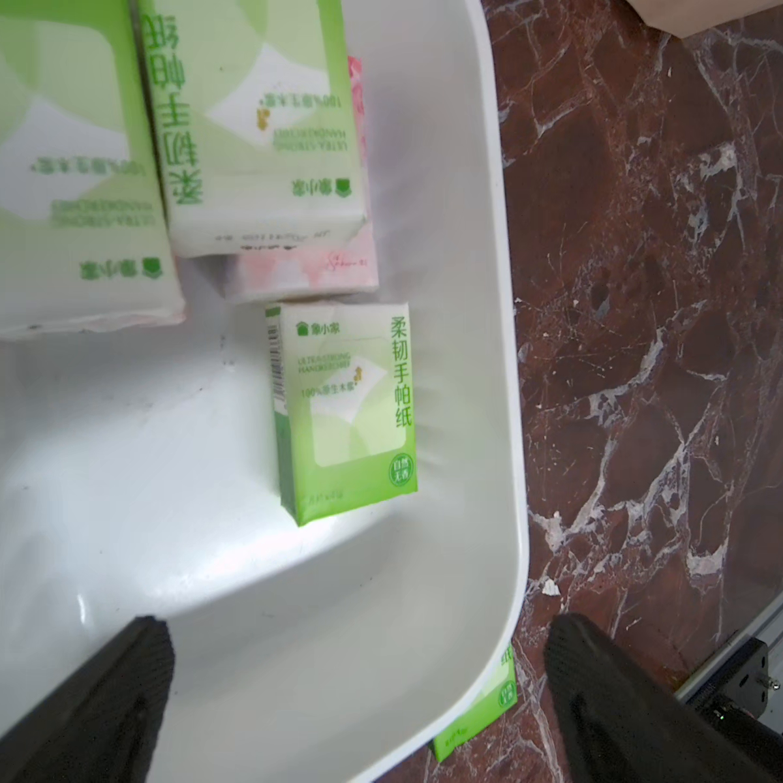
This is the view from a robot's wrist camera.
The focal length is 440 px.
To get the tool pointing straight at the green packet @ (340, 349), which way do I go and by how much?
left by 0.6 cm, then up by 3.0 cm
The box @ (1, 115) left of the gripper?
yes
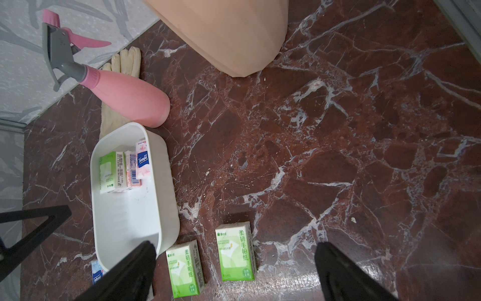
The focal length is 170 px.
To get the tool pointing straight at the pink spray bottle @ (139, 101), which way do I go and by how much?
left by 18.5 cm, then up by 2.3 cm
